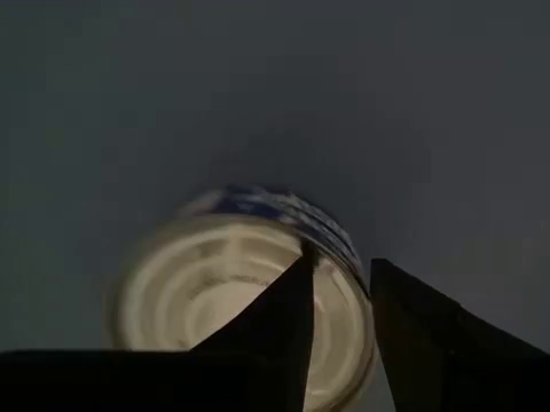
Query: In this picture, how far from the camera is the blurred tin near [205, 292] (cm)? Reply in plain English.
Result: The blurred tin near [205, 292] is at a depth of 10.9 cm.
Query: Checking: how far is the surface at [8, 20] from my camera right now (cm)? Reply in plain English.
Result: The surface at [8, 20] is at a depth of 12.3 cm.
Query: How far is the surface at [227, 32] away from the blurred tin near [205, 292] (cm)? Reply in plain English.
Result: The straight-line distance between the surface at [227, 32] and the blurred tin near [205, 292] is 7.8 cm.
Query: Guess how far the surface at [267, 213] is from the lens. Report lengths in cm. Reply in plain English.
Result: The range from the camera to the surface at [267, 213] is 10.4 cm.
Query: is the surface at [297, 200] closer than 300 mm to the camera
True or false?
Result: True
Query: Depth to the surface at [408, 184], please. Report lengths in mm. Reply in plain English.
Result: From the lens, the surface at [408, 184] is about 123 mm away.
